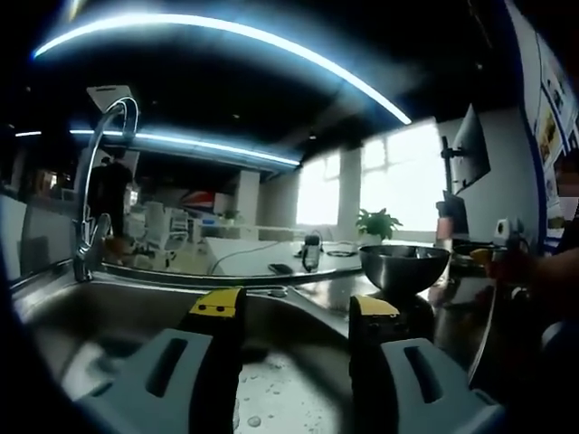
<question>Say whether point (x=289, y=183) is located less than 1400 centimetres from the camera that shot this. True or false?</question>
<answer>true</answer>
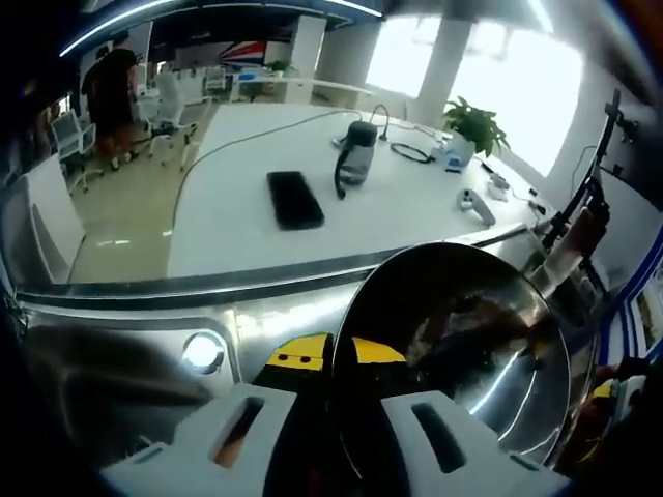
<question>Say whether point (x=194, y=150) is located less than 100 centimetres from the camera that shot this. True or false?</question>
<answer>false</answer>
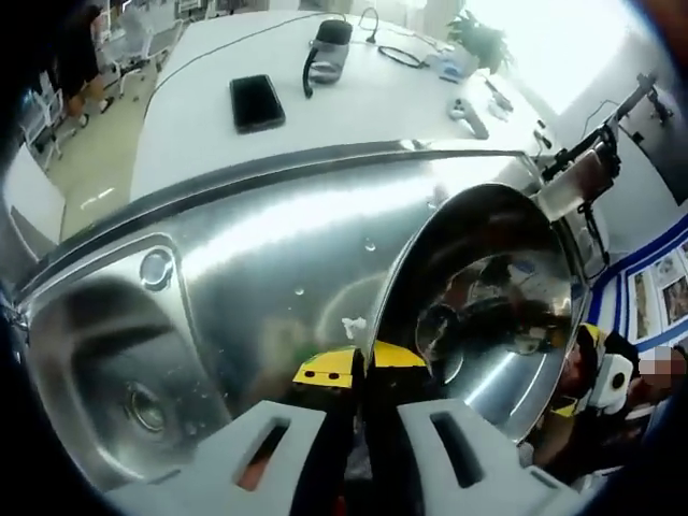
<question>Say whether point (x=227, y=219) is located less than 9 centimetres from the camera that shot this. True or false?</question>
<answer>false</answer>
